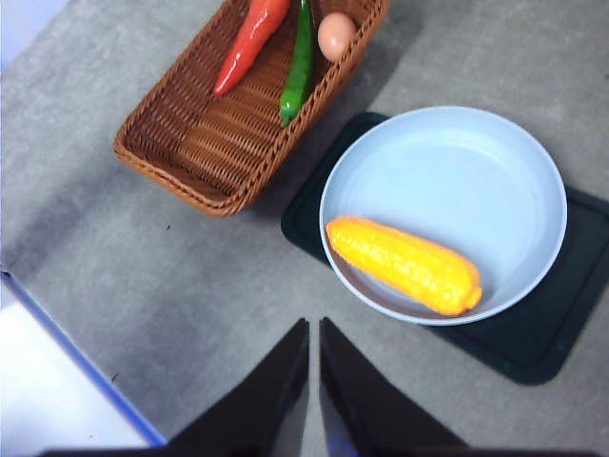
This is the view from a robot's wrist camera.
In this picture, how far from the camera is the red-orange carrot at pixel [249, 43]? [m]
About 0.489m from the camera.

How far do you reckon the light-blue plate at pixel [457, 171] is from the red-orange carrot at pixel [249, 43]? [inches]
It's about 10.8in.

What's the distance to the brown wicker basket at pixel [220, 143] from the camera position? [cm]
The depth is 48.5cm.

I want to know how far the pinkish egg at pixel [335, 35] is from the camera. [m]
It's 0.454m away.

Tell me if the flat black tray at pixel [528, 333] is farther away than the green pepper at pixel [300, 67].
Nope.

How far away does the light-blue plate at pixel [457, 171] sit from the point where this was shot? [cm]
It's roughly 39.5cm from the lens.

